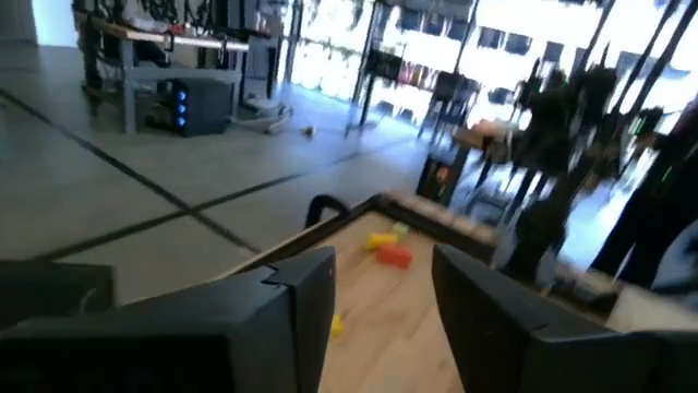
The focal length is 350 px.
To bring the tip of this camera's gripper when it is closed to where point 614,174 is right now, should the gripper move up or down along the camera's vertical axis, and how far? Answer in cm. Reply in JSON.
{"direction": "up", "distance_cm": 5.2}

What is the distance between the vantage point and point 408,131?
5052 mm

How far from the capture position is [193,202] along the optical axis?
2366 millimetres

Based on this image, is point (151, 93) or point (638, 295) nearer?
point (638, 295)

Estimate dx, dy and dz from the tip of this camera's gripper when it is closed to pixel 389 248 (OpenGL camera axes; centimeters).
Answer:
(6.2, -7.4, -57.8)

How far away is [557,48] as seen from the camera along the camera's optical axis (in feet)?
12.664

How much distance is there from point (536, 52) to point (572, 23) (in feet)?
1.377

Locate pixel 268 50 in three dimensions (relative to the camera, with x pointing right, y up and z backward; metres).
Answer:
(-0.990, 1.769, -4.167)

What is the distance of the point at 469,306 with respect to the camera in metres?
0.079

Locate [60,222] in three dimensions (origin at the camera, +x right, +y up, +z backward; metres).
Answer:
(-1.573, -0.117, -1.882)

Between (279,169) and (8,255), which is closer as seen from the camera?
(8,255)

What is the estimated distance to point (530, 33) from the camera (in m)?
3.909

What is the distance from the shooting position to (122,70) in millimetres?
2851

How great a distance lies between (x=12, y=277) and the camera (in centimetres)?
78.9

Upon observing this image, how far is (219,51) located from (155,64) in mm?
654

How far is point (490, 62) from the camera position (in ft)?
13.458

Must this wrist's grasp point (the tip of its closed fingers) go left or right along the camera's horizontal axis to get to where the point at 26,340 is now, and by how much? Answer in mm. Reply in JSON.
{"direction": "left", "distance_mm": 43}

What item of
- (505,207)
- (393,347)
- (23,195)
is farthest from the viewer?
(505,207)

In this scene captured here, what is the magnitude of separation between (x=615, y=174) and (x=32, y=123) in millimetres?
3831

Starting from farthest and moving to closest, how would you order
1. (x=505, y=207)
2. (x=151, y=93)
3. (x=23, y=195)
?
(x=151, y=93) > (x=505, y=207) > (x=23, y=195)

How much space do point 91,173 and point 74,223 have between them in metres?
0.647

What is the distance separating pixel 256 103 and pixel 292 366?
4.500 meters

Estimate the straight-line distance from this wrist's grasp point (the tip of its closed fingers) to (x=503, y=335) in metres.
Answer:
0.048

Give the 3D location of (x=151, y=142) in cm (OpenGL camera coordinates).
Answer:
(-175.5, 50.4, -305.7)

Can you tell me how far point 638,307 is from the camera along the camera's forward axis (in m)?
0.593

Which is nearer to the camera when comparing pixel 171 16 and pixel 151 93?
pixel 171 16

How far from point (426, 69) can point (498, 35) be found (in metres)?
0.871
